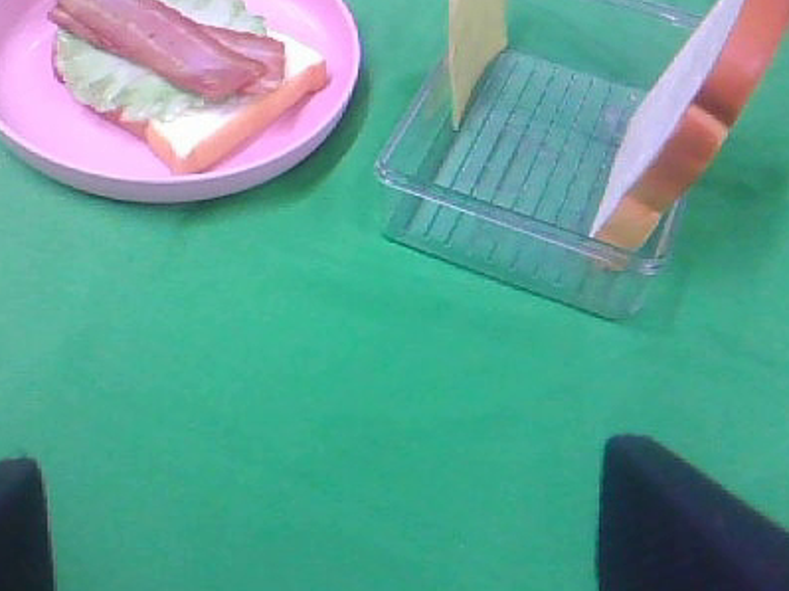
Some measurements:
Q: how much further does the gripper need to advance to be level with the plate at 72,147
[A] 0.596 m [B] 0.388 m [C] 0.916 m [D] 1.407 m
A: B
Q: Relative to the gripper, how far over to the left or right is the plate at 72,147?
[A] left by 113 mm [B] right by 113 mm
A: A
